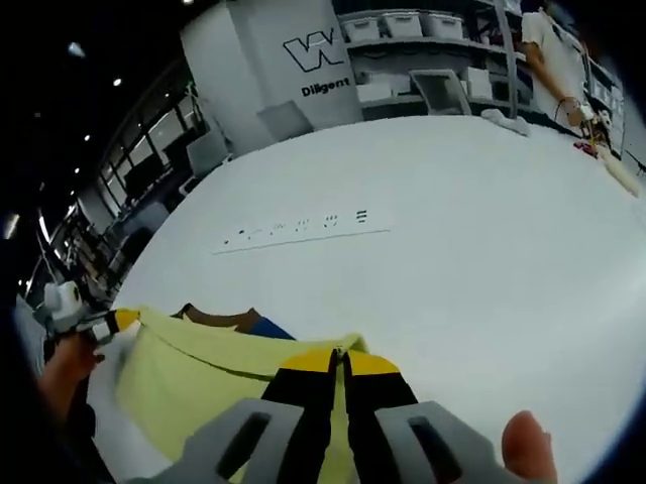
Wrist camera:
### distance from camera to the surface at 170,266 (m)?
0.342 meters

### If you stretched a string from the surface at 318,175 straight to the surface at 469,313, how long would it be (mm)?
358 millimeters

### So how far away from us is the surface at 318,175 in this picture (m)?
0.403 meters

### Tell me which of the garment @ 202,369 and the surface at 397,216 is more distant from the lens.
the surface at 397,216

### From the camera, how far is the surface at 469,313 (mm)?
149 millimeters

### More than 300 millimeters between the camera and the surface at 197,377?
nope

